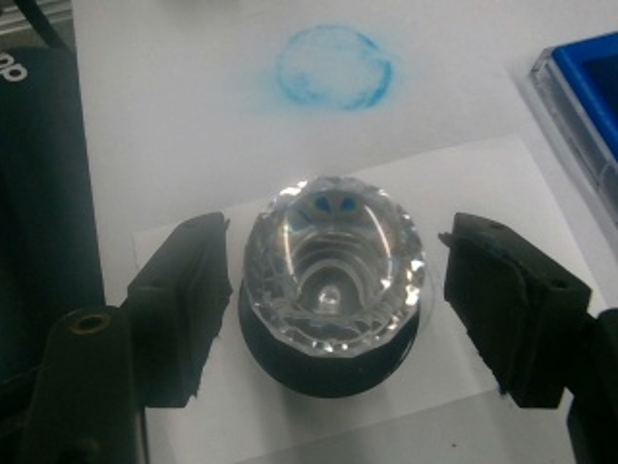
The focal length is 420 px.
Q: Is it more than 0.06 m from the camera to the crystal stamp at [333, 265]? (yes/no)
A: yes
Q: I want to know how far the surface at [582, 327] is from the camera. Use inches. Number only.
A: 2.8
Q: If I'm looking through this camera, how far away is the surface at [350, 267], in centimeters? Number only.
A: 9.4
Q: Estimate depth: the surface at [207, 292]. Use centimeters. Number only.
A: 8.7
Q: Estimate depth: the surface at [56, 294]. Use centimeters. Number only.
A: 15.9
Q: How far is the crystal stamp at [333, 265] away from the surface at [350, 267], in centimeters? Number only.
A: 0.4
